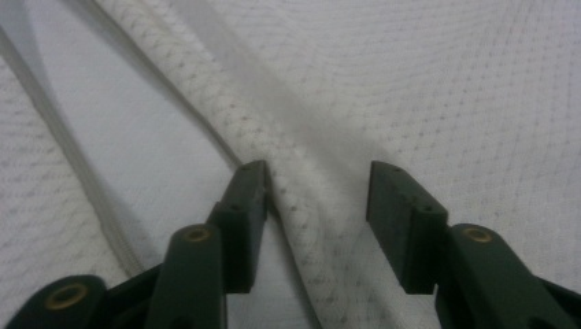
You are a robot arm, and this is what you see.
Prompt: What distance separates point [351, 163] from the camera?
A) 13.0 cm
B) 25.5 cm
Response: A) 13.0 cm

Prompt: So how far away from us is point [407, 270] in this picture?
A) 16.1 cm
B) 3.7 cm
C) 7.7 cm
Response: C) 7.7 cm

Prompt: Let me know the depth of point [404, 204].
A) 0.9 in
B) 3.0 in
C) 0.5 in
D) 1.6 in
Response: B) 3.0 in

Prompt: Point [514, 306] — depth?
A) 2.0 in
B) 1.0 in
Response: A) 2.0 in

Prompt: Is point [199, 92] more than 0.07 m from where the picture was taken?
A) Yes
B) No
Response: A) Yes

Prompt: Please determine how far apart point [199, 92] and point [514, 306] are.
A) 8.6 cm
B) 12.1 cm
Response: B) 12.1 cm

